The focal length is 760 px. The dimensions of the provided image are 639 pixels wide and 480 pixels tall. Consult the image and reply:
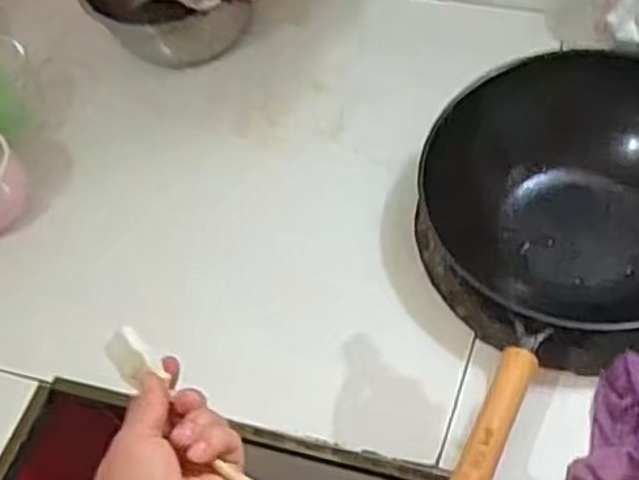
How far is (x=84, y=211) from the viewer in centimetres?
89.7

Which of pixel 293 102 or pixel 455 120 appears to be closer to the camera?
pixel 455 120

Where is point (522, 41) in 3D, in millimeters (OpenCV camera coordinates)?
(241, -226, 920)

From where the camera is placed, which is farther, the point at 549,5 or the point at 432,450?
the point at 549,5

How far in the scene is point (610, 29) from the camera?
0.844 metres

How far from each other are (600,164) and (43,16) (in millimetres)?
721

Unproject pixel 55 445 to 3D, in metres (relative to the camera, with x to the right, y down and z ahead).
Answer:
(-0.254, 0.203, 0.761)

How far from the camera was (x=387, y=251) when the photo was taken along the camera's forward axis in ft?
2.581

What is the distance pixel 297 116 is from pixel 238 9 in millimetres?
133

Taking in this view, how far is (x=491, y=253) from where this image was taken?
0.772 m

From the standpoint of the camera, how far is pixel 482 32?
0.937 m

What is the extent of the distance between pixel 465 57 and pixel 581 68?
200 mm

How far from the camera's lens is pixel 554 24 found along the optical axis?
0.923 meters

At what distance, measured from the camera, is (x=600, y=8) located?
33.67 inches

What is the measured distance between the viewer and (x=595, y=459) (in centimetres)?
58.9

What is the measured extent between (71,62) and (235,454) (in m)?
0.704

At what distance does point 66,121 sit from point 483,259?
1.673 ft

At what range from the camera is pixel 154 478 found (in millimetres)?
410

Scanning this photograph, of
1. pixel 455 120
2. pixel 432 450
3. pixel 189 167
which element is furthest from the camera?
pixel 189 167

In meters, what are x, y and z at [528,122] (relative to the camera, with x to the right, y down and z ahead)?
(0.207, -0.112, 0.761)

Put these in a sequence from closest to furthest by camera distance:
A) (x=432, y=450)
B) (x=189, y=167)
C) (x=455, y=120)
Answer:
(x=432, y=450)
(x=455, y=120)
(x=189, y=167)

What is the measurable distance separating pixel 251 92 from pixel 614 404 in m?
0.546
